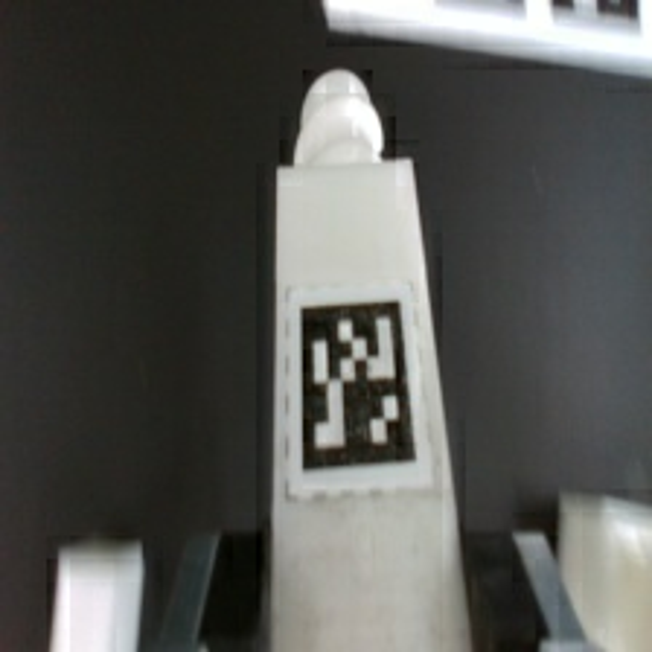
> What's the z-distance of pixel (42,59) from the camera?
21 cm.
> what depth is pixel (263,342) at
21 cm.
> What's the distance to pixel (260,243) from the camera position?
21 cm.
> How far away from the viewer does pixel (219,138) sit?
22 cm.
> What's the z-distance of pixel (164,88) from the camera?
22 cm.
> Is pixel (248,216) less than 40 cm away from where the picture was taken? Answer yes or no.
Yes.
